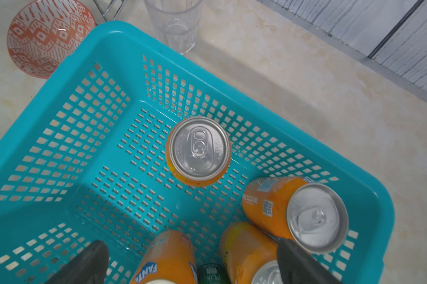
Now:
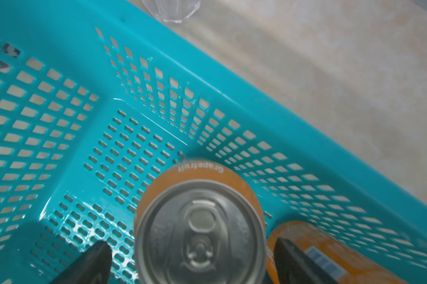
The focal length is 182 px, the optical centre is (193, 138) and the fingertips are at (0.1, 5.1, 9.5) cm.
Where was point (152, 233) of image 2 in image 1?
[176, 143]
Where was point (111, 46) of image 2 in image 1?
[149, 64]
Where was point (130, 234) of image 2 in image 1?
[148, 192]
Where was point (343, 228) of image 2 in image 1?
[287, 171]
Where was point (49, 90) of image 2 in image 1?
[107, 91]
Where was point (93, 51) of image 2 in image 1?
[135, 68]
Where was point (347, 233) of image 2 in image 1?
[289, 172]
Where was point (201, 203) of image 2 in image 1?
[199, 128]
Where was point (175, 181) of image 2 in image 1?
[186, 121]
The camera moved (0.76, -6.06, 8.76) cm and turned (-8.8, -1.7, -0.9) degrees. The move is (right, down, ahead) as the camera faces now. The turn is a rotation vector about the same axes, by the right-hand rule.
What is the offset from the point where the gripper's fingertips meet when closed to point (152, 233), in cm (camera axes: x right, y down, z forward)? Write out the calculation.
Match in image 1: (176, 143)
Lens distortion: small
With the camera's turn undone = (176, 143) rotated by (8.8, 1.7, 0.9) degrees = (181, 115)
Disparity in y = 115 − 233 = -118 px
Pixels from centre = 115 − 138 = -23 px
Depth = (focal length × move down − pixels from centre × move ahead) / disparity = (182 × (-6.06) − (-23) × 8.76) / (-118) = (-1102.92 − (-201.48)) / (-118) = -901.44 / (-118) = 7.6 cm
Right of the camera ≈ -1.7 cm
Down from the camera ≈ 3.7 cm
Offset = (right, down, depth) − fingertips = (-1.7, 3.7, 7.6) − (0.1, 5.1, 9.5) = (-1.8, -1.4, -1.9) cm
Between the fingers? no
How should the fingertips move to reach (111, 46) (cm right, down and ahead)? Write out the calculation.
Match in image 1: (149, 64)
Lens distortion: small
With the camera's turn undone = (149, 64) rotated by (8.8, 1.7, 0.9) degrees = (153, 29)
Disparity in x = 153 − 111 = 42 px
Pixels from centre = 153 − 193 = -40 px
Depth = (focal length × move right − pixels from centre × move ahead) / disparity = (182 × 0.76 − (-40) × 8.76) / 42 = (138.32 − (-350.4)) / 42 = 488.72 / 42 = 11.6 cm
Right of the camera ≈ -5.2 cm
Down from the camera ≈ -5.4 cm
Offset = (right, down, depth) − fingertips = (-5.2, -5.4, 11.6) − (0.1, 5.1, 9.5) = (-5.3, -10.5, 2.1) cm
Between the fingers? no
